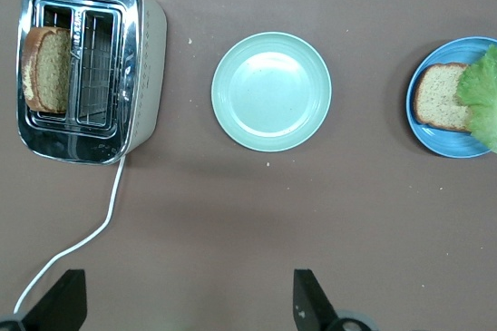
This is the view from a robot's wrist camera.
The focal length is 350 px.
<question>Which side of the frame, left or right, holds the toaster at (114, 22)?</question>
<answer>left</answer>
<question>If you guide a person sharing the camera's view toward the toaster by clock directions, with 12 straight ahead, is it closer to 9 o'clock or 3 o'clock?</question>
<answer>9 o'clock</answer>
